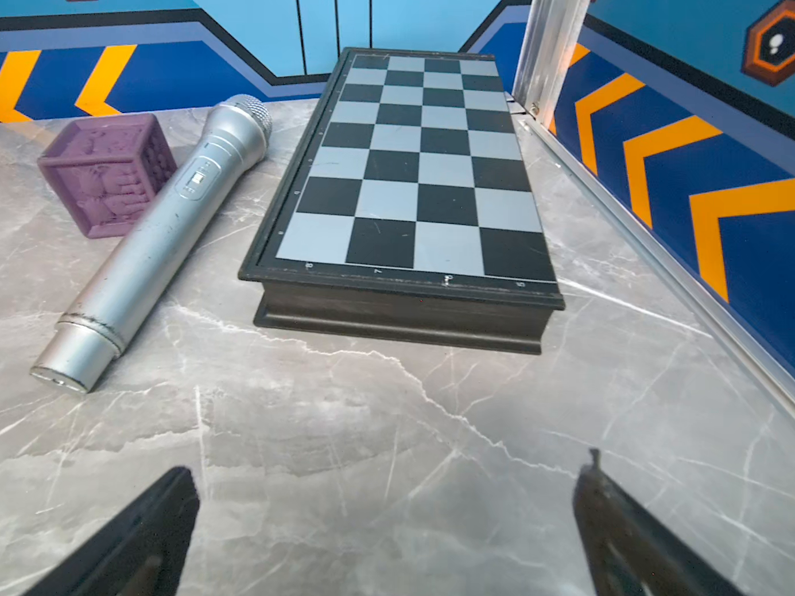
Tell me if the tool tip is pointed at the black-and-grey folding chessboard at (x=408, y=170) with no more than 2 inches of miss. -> yep
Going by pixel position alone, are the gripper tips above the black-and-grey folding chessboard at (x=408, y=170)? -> nope
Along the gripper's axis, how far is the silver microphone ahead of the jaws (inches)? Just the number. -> 5.7
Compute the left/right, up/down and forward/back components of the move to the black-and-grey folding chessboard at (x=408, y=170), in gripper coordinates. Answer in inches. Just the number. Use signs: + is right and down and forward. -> [0.6, -1.1, 7.7]
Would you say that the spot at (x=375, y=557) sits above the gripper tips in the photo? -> nope
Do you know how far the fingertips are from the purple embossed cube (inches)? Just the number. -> 9.7
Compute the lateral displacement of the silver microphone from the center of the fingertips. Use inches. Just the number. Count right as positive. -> -5.2
